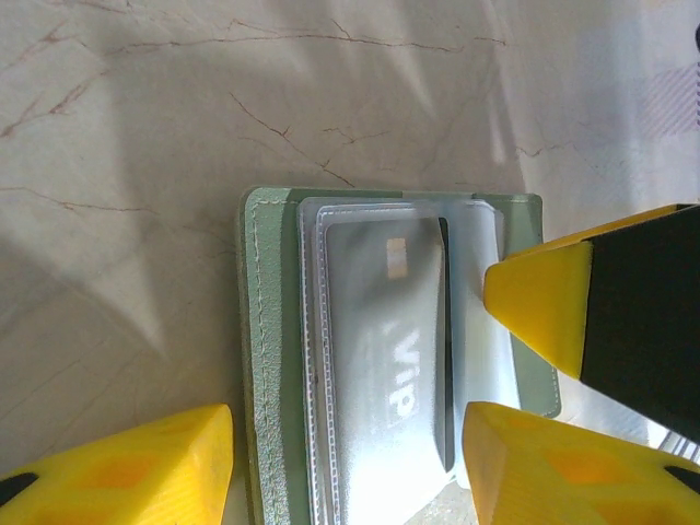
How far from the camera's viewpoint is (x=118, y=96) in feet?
0.270

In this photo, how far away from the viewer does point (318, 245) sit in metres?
0.102

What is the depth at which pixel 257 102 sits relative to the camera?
0.338 feet

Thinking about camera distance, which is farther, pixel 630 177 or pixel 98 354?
pixel 630 177

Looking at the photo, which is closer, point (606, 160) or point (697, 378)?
point (697, 378)

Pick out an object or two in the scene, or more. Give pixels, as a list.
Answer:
- clear sleeves (312, 361)

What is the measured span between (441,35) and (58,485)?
6.54 inches

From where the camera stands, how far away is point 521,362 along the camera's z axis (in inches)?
6.86

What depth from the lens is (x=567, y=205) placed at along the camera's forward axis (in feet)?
0.771

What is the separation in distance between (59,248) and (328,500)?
0.083 m

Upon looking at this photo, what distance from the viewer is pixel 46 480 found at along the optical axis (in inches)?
2.41

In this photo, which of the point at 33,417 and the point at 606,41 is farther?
the point at 606,41

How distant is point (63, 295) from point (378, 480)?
9.1 centimetres

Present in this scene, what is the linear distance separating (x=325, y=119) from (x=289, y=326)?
0.057 m

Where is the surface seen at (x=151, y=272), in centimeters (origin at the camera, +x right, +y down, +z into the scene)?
(-3.9, 0.2, 8.7)

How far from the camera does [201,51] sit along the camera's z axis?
0.093 metres

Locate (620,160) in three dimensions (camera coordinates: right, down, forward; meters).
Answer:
(0.197, -0.074, 0.303)

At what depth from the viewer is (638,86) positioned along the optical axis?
1.095 feet
